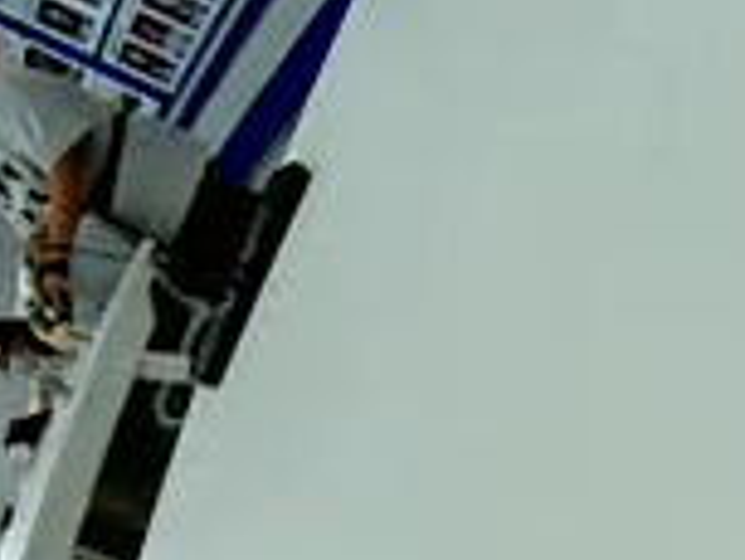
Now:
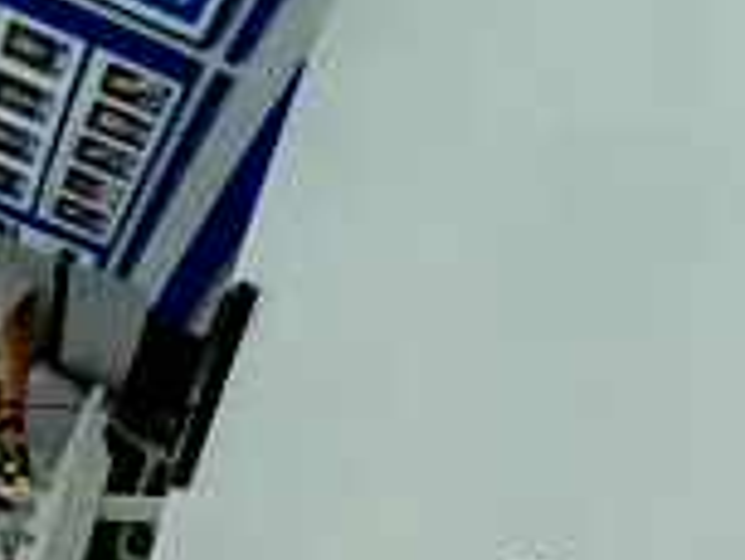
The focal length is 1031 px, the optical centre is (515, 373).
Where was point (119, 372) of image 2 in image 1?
[170, 225]
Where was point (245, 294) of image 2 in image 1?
[298, 175]
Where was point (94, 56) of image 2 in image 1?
out of view
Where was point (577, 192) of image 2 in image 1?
[718, 134]
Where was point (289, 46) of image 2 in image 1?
out of view
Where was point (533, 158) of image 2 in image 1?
[655, 75]
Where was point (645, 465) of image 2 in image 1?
out of view
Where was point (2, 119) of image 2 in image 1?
out of view
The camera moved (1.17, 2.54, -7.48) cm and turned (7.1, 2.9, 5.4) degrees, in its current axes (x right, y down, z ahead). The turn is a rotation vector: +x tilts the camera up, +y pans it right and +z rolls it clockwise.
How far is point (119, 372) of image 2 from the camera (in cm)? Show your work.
Match in image 1: (170, 225)
Lens distortion: too large to triangulate
Depth ≈ 236.9 cm
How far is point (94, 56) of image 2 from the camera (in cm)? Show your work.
Match in image 1: out of view, so can't triangulate
Depth ≈ 285.8 cm
